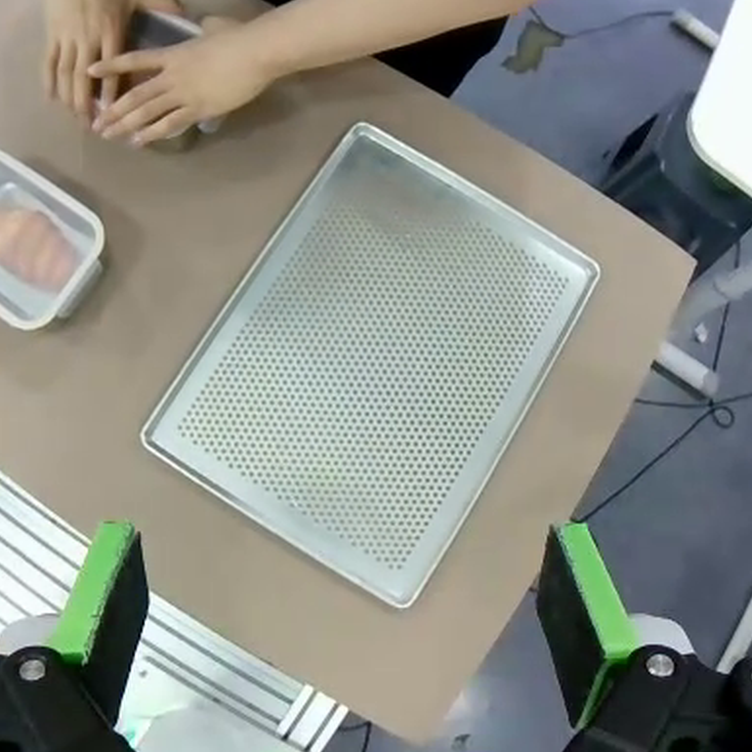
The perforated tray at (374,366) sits 69.2cm from the camera.
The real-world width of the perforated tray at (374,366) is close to 31.1cm.
